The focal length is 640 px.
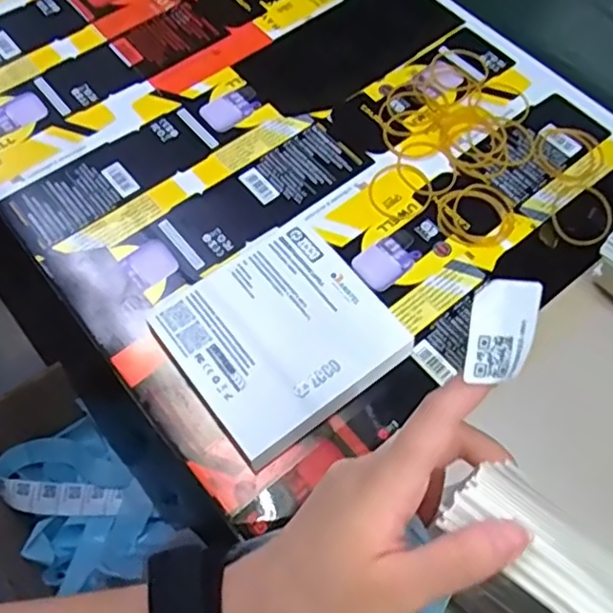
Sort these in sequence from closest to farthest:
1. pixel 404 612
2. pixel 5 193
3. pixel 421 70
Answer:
1. pixel 404 612
2. pixel 5 193
3. pixel 421 70

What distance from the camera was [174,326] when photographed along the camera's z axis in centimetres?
38.6

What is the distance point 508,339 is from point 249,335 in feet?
0.597

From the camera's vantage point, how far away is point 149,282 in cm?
41.9

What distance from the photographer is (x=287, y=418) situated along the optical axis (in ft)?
1.182

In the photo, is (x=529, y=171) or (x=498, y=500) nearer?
(x=498, y=500)

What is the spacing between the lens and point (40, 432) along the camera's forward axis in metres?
0.880

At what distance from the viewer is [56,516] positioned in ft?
2.724

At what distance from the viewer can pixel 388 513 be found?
22.9 centimetres

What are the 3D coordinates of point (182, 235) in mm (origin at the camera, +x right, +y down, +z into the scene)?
(-84, -48, 435)

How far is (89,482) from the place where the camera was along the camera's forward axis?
877mm

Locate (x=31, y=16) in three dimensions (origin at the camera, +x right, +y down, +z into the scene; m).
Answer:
(-0.231, -0.244, 0.539)

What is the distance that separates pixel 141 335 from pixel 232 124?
18.2cm

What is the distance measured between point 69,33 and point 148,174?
0.559 ft

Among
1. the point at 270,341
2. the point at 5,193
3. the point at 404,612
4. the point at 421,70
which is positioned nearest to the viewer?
the point at 404,612

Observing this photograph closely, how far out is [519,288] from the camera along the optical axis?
0.235 meters

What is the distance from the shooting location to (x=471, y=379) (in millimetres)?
235

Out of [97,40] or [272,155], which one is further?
[97,40]

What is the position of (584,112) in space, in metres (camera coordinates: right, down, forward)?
(0.213, -0.148, 0.489)

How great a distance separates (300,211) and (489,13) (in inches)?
13.18

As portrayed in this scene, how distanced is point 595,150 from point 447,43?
0.490 feet

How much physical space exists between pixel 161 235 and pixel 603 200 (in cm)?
30.9

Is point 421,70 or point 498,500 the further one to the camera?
point 421,70
